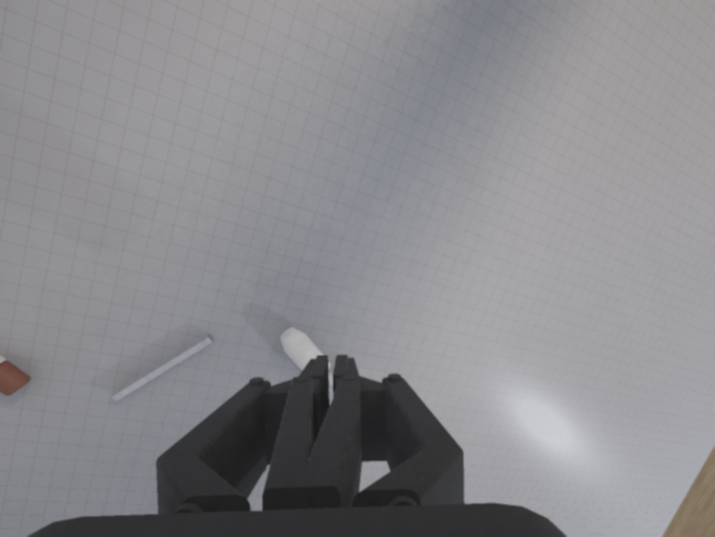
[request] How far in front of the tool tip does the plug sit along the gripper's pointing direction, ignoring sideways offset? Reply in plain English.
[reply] The approach depth from the fingertips to the plug is about 2.5 cm.
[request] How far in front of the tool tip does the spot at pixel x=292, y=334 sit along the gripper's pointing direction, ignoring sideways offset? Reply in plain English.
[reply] The approach depth from the fingertips to the spot at pixel x=292, y=334 is about 2.4 cm.
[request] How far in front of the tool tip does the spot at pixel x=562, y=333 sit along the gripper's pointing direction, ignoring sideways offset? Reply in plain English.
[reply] The approach depth from the fingertips to the spot at pixel x=562, y=333 is about 8.3 cm.
